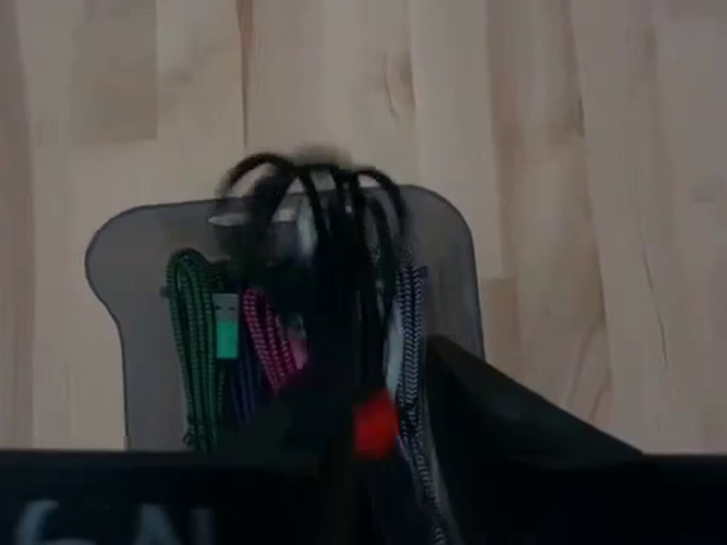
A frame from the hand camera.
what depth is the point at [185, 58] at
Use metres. 0.27 m
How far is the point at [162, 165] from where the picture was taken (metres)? 0.26 m
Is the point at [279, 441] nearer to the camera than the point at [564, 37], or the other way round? The point at [279, 441]
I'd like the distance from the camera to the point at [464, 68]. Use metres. 0.27 m
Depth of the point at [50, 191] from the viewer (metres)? 0.26 m
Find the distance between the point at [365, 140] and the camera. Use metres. 0.26 m
